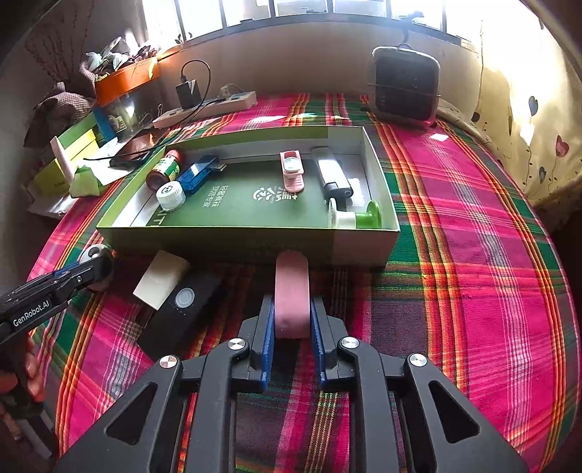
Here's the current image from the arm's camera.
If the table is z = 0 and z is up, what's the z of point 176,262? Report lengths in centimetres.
1.9 centimeters.
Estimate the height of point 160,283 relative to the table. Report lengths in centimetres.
1.8 centimeters.
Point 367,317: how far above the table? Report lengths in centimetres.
0.0 centimeters.
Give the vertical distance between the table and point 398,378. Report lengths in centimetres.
4.2 centimeters.
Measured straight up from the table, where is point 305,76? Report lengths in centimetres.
4.0 centimeters.
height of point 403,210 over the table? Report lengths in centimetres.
0.0 centimeters.
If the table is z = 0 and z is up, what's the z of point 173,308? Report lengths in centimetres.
2.1 centimeters.
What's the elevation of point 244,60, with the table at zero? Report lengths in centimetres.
10.3 centimeters.
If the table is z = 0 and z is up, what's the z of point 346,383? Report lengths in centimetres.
4.0 centimeters.
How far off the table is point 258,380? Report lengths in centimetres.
4.6 centimeters.
